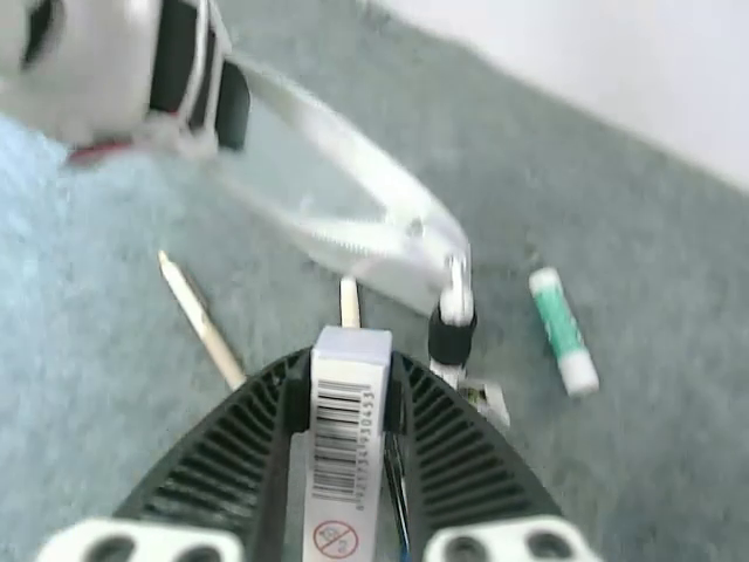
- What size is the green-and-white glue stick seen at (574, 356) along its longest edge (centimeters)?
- It measures roughly 8.7 centimeters.
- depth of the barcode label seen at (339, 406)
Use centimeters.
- 11.9 centimeters.
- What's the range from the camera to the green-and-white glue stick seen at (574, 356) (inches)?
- Maybe 13.0 inches.
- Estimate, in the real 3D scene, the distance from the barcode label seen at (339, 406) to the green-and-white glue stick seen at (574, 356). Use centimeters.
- approx 24.7 centimeters
